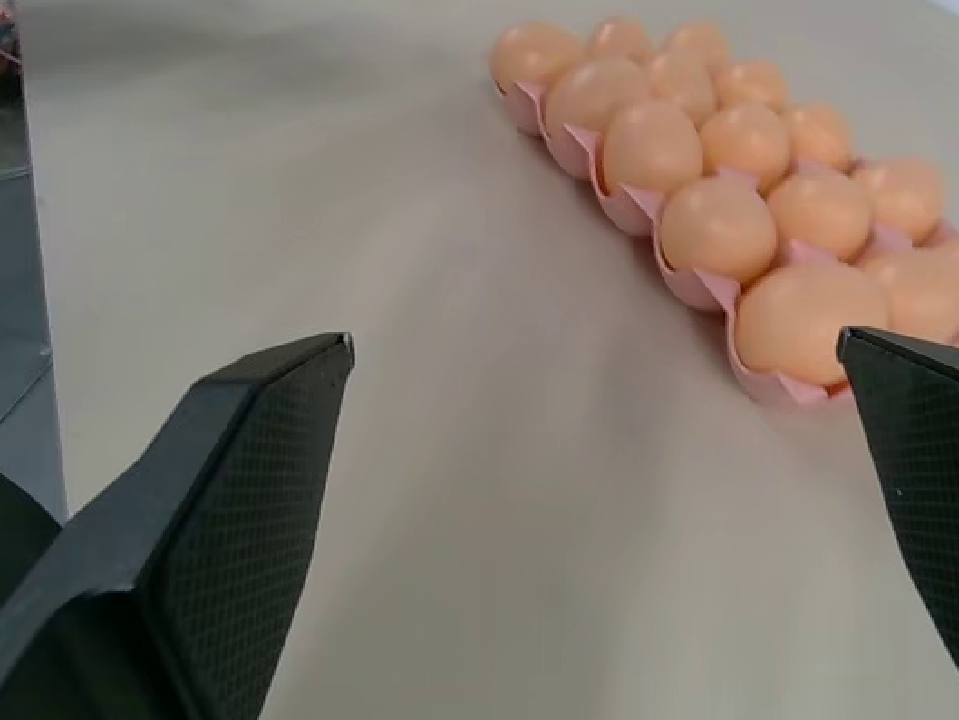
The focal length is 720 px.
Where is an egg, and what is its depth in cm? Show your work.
Position in the image: (794, 314)
Opposite edges: (798, 379), (824, 264)
Size in the image = √((824 − 798)² + (379 − 264)²) = 118 px
Physical size ≈ 3.8 cm
Distance = focal length × physical size / size in the image = 720 × 3.8 / 118 = 23.2 cm
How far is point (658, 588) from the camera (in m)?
0.187
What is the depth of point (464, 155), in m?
0.331
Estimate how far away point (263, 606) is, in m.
0.071
